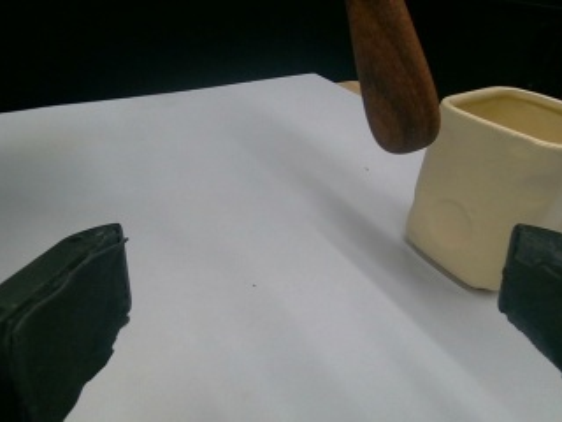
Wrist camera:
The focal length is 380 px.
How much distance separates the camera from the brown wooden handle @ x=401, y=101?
Roughly 17.6 cm
